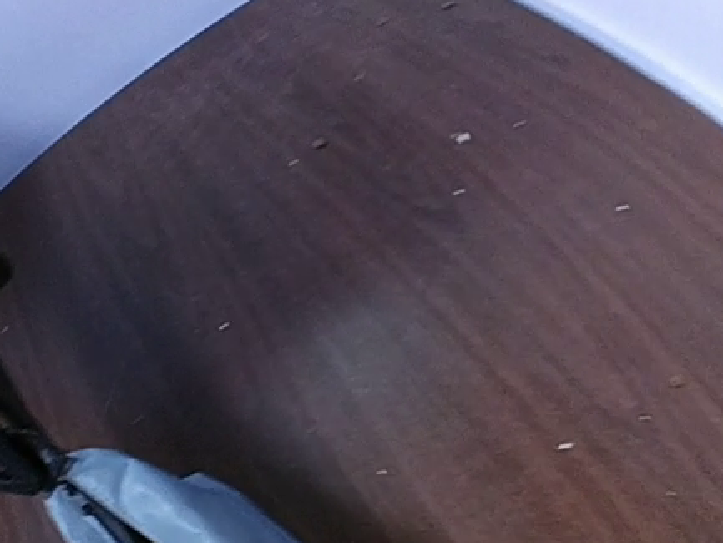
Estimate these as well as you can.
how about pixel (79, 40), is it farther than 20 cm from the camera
yep
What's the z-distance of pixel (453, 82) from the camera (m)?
0.479 m
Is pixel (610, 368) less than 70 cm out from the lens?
yep
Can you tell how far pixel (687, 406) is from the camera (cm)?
30.5 cm
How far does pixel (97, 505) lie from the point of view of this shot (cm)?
26.5 cm
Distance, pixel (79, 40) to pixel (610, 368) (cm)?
64.2 cm
